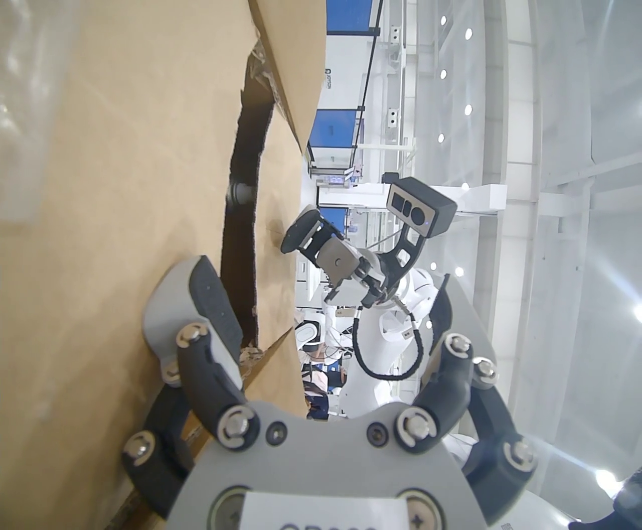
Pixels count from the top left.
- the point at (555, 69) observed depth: 3.7m
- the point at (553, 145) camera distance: 3.9m
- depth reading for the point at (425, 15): 5.4m
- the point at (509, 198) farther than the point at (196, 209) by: 4.3m
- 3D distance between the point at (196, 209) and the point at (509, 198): 5.6m
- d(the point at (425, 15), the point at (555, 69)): 3.6m
